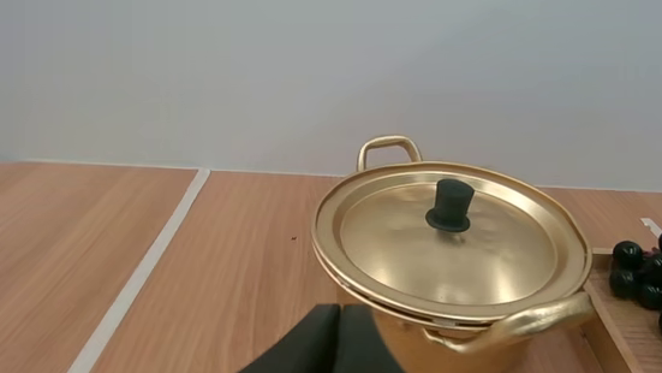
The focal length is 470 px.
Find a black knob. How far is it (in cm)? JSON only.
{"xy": [453, 206], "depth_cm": 27.7}
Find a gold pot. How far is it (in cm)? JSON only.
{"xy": [451, 283], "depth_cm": 25.0}
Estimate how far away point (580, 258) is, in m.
0.276
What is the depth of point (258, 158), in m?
0.484
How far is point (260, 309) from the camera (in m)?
0.321
